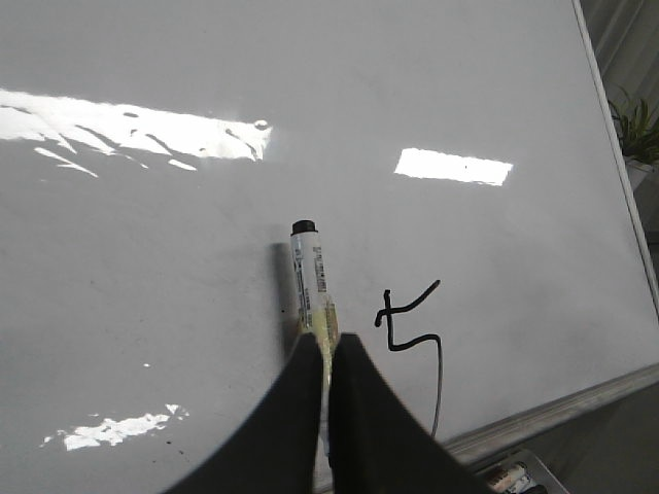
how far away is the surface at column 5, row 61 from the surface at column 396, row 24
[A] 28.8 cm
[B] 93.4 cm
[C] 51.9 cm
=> [A]
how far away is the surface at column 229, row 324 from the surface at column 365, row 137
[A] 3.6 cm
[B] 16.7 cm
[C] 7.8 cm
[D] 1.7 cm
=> [B]
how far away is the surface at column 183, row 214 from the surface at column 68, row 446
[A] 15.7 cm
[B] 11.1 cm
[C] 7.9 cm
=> [B]
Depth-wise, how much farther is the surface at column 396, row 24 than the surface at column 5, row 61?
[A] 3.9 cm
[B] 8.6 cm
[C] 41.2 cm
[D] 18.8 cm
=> [D]
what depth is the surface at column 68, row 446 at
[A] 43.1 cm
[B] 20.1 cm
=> [B]
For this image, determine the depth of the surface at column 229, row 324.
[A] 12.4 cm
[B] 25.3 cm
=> [B]
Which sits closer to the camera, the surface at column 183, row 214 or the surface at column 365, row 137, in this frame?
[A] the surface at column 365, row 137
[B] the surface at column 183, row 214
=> [B]
